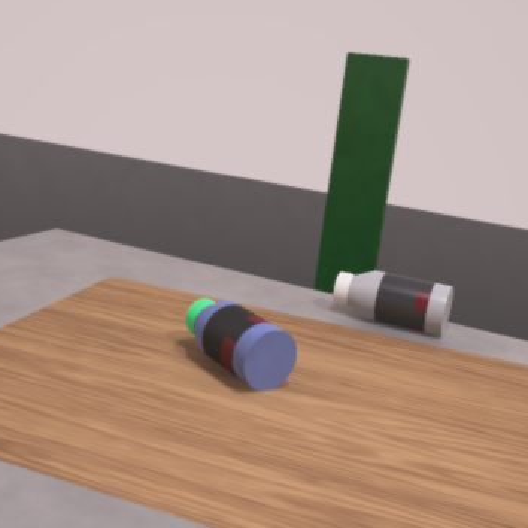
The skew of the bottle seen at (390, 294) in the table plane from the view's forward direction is 70 degrees.
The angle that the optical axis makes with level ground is 15 degrees.
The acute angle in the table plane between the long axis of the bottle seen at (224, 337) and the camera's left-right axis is 55 degrees.
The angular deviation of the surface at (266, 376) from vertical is 0 degrees.
